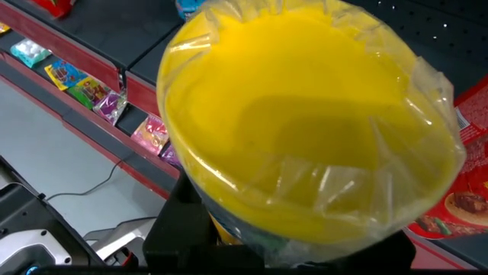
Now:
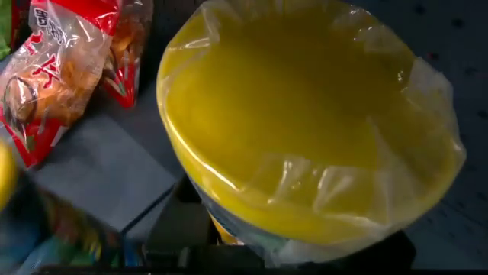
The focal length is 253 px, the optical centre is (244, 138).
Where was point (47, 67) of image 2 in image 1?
out of view
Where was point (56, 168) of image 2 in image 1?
[83, 19]
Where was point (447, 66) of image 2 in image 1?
out of view
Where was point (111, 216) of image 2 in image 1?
[140, 39]
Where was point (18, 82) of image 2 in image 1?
out of view
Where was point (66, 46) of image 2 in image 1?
out of view
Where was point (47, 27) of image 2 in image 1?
out of view
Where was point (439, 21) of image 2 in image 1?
out of view
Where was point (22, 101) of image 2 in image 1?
out of view
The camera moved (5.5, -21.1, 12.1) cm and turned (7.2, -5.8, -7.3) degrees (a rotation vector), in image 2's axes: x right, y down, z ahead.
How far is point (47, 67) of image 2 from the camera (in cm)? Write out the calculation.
Match in image 1: out of view, so can't triangulate
Depth ~ 31.5 cm
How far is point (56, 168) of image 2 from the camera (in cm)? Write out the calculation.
Match in image 1: (83, 19)
Lens distortion: small
With the camera's turn undone = (83, 19) rotated by (-7.2, 5.8, 7.3) degrees = (136, 45)
Parallax in y = 45 - 168 = -123 px
Pixels from centre = 45 - 138 = -93 px
Depth = (focal length * move down - pixels from centre * move ahead) / parallax = (253 * (-21.1) - (-93) * 12.1) / (-123) = (-5338.3 - (-1125.3)) / (-123) = -4213 / (-123) = 34.3 cm
